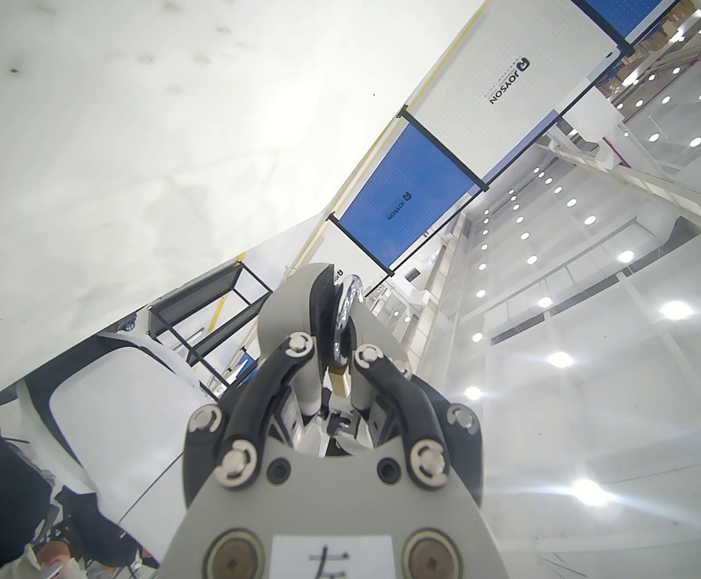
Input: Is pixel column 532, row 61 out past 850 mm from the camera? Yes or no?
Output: Yes.
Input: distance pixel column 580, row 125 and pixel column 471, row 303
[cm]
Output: 709.6 cm.
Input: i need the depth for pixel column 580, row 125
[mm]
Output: 7966 mm.
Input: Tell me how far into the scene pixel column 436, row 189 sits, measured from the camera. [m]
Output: 2.832 m.
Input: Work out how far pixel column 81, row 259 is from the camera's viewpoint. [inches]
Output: 7.0 in.
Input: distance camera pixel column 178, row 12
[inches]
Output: 4.1 in.
